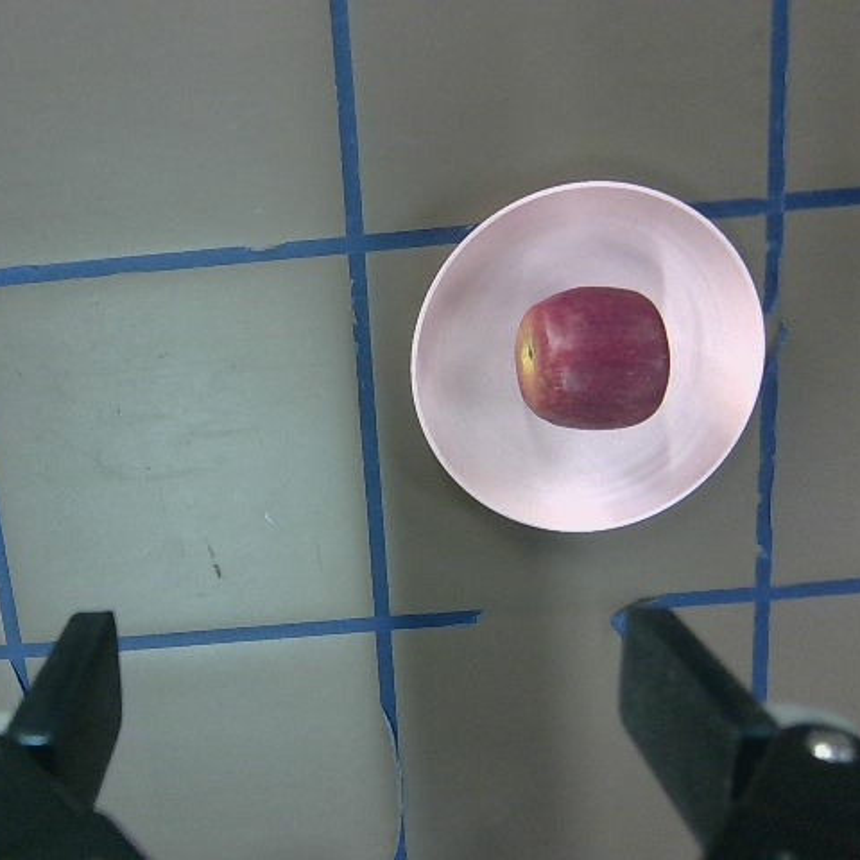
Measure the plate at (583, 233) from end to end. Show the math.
Physical size ≈ 19.4 cm
Endpoints: (460, 483), (715, 228)
Size in the image = √((715 - 460)² + (483 - 228)²) = 361 px
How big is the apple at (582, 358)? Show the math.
Physical size ≈ 7.5 cm
Endpoints: (516, 358), (669, 358)
Size in the image = 669 - 516 = 153 px
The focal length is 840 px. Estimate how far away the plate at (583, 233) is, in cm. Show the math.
Depth = focal length · physical size / size in the image = 840 · 19.4 / 361 = 45.1 cm
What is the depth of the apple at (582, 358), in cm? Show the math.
Depth = focal length · physical size / size in the image = 840 · 7.5 / 153 = 41.2 cm
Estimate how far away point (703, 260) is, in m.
0.462
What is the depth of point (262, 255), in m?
0.483
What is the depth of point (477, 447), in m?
0.492
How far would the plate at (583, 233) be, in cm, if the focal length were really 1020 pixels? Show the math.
Depth = focal length · physical size / size in the image = 1020 · 19.4 / 361 = 54.8 cm
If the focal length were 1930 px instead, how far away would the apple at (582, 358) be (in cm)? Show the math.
Depth = focal length · physical size / size in the image = 1930 · 7.5 / 153 = 94.6 cm
